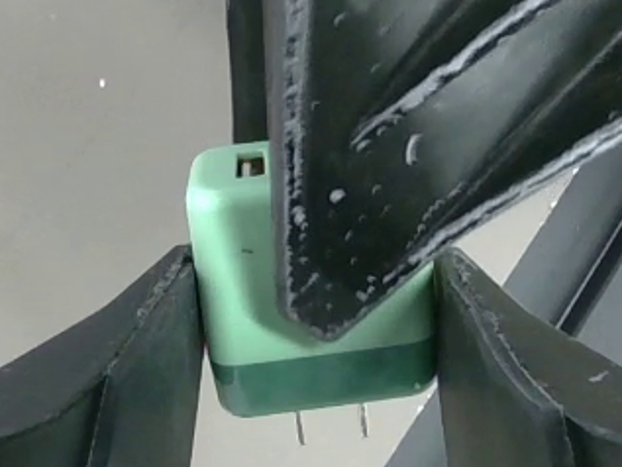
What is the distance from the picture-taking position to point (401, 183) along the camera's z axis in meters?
0.109

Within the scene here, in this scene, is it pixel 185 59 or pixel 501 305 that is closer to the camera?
pixel 501 305

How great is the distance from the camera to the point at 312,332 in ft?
0.403

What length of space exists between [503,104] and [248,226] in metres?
0.046

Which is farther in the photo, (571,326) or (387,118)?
(571,326)

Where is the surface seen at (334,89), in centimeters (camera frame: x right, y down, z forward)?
(0.3, -1.9, 9.9)

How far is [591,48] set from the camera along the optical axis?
0.327 ft

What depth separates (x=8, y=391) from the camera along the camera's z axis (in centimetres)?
8.2

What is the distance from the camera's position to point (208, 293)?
0.130 metres

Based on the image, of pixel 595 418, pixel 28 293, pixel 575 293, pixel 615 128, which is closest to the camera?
pixel 595 418

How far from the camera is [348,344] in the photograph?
13.4cm

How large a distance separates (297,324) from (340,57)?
45 millimetres

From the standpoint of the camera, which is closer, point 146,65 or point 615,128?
point 615,128

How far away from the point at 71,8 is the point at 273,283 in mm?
235

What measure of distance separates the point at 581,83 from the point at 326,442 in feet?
0.847

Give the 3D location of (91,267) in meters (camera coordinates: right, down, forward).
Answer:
(-0.090, 0.014, 0.318)

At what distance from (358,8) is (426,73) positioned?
1.3 centimetres

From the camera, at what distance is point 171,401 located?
0.114 metres

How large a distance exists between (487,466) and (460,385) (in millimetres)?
19

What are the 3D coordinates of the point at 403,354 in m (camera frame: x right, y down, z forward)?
(0.016, 0.021, 0.136)

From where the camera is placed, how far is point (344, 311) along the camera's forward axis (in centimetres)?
12.0

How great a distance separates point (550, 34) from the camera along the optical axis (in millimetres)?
98

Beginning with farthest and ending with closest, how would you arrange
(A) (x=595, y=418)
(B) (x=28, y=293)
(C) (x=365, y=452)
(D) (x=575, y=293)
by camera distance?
(D) (x=575, y=293)
(C) (x=365, y=452)
(B) (x=28, y=293)
(A) (x=595, y=418)
